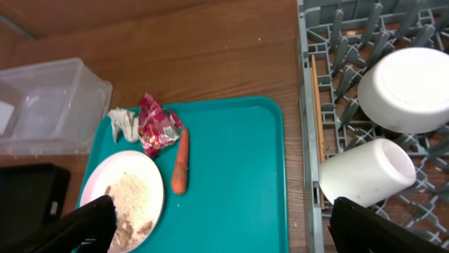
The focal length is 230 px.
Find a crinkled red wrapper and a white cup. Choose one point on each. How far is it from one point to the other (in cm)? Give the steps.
Crinkled red wrapper: at (159, 123), depth ≈ 46.9 cm
White cup: at (370, 172), depth ≈ 24.6 cm
Difference in the image plane ≈ 29.6 cm
Depth difference = 46.9 - 24.6 = 22.3 cm
Straight-line distance = sqrt(difference in the image plane^2 + depth difference^2) = sqrt(29.6^2 + 22.3^2) = 37.1 cm
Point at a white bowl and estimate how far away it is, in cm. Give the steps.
Pixel: (403, 93)
Opposite edges: (403, 49), (403, 132)
Size in pixels = 132 - 49 = 83 px
Actual size ≈ 10.9 cm
Depth = focal length * actual size / size in pixels = 230 * 10.9 / 83 = 30.2 cm
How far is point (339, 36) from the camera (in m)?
0.393
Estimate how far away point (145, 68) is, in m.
0.567
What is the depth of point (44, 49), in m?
0.741
